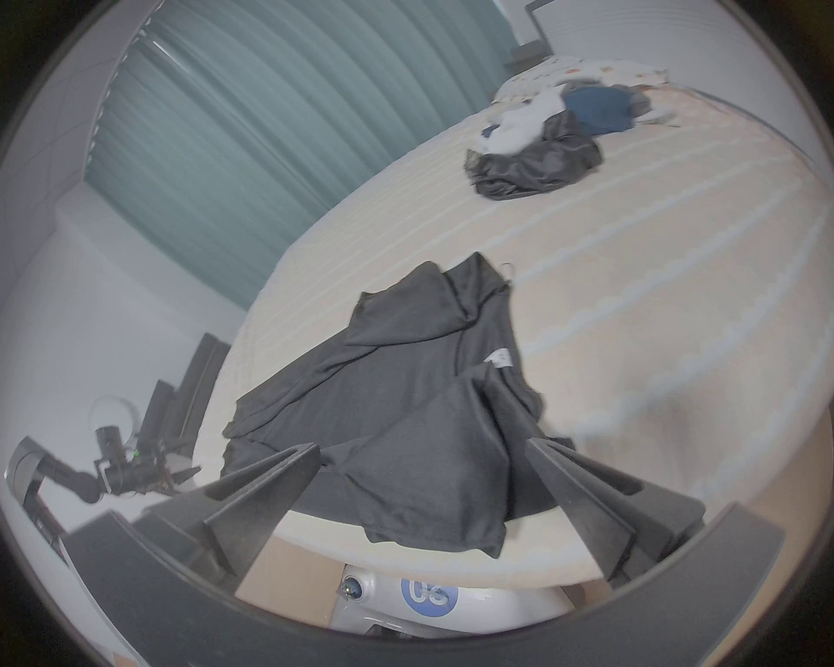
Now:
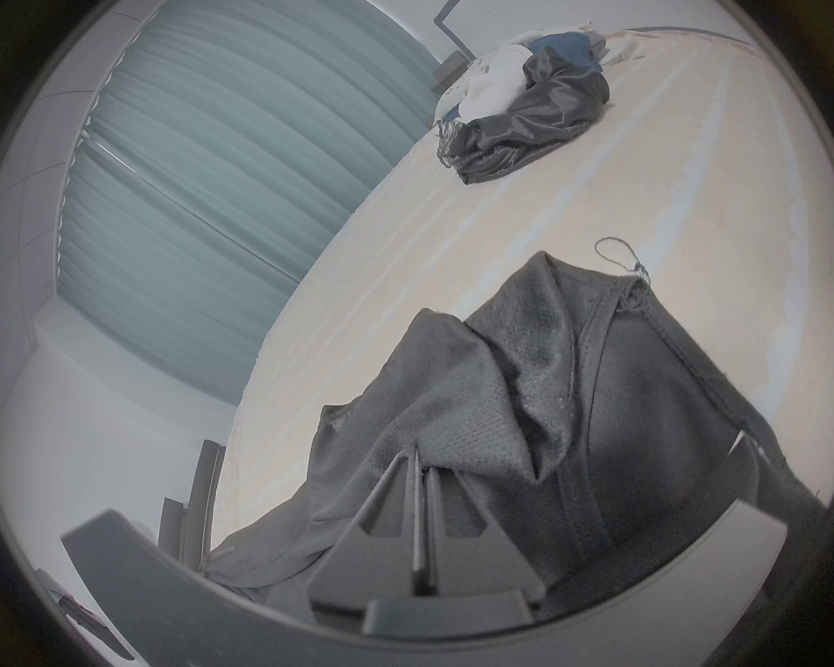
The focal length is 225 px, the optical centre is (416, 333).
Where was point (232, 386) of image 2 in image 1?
[242, 288]
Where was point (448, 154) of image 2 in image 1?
[471, 169]
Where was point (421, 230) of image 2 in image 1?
[437, 216]
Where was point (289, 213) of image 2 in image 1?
[336, 144]
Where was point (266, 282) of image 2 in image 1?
[298, 202]
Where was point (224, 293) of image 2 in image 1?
[255, 203]
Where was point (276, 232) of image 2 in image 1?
[318, 159]
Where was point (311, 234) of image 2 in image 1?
[351, 169]
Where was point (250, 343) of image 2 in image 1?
[269, 254]
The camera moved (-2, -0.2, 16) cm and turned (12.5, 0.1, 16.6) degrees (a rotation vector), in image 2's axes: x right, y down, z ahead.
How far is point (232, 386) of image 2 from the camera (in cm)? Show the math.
Match in image 1: (242, 288)
Lens distortion: too large to triangulate
Depth by eye ≈ 172.0 cm
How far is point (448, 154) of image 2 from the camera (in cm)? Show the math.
Match in image 1: (471, 169)
Lens distortion: too large to triangulate
Depth by eye ≈ 22.3 cm
